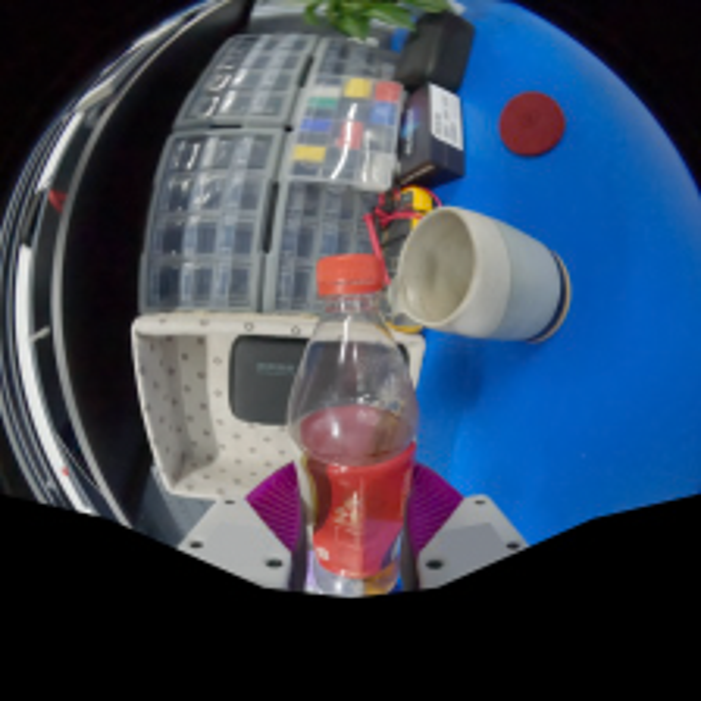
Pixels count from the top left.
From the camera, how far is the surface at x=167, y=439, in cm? approx. 29.3 cm
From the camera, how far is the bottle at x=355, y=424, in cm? approx. 8.9 cm
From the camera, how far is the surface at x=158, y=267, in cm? approx. 28.5 cm
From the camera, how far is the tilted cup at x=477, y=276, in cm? approx. 11.9 cm
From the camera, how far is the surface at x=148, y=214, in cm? approx. 25.6 cm
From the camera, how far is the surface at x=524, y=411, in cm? approx. 18.8 cm
